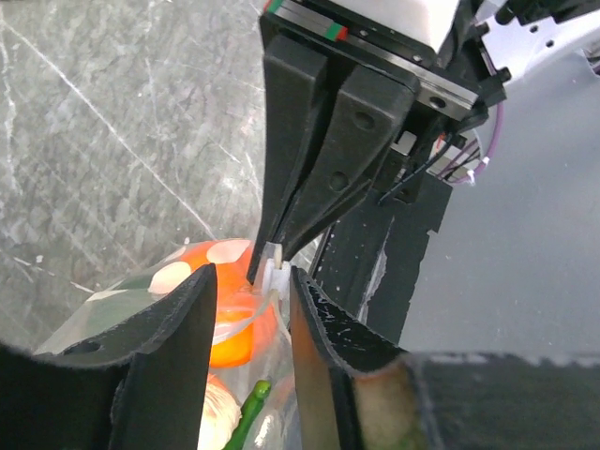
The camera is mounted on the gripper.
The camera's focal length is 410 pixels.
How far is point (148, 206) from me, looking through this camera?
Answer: 0.413m, roughly.
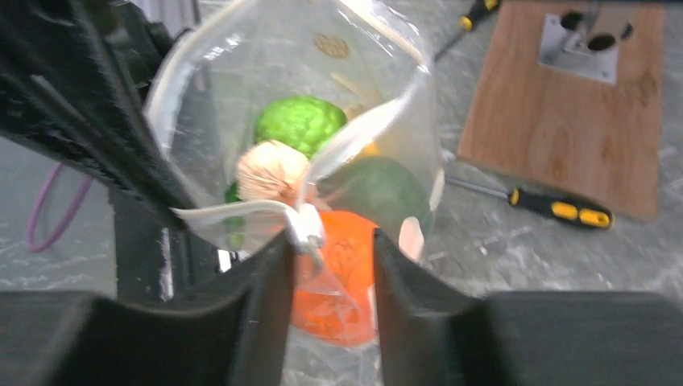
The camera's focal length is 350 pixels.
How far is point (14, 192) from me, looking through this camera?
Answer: 0.403m, roughly.
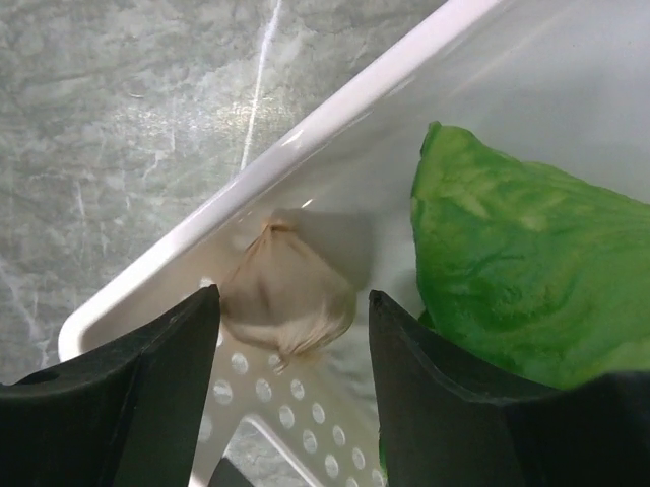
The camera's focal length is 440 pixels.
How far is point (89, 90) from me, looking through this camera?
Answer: 0.177m, roughly.
